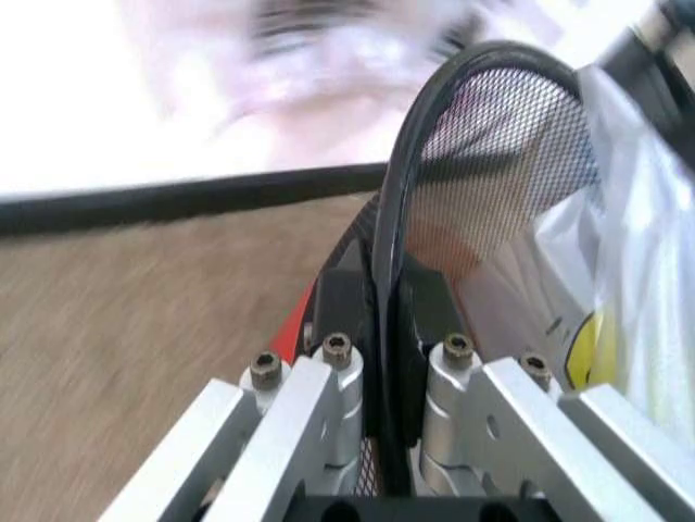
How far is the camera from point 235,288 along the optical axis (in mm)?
416

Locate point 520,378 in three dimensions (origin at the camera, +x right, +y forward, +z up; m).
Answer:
(0.037, 0.074, -0.018)

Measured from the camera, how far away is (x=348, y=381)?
85mm

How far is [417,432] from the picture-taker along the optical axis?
0.100m

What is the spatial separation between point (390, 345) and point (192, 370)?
318mm

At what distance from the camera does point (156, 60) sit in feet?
0.637

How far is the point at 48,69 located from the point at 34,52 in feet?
0.035

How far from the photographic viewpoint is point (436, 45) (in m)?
0.329

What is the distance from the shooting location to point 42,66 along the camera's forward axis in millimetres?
230

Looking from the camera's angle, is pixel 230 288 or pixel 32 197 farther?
pixel 230 288

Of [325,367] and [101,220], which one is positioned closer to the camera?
[325,367]

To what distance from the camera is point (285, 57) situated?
25.9 cm

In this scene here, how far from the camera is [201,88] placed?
0.730ft

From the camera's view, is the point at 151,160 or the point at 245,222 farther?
the point at 245,222

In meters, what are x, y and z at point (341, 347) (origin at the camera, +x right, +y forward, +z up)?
(-0.001, 0.088, -0.016)

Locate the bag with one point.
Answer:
(640, 240)

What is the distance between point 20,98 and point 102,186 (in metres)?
0.093

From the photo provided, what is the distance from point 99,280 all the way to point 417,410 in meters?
0.371
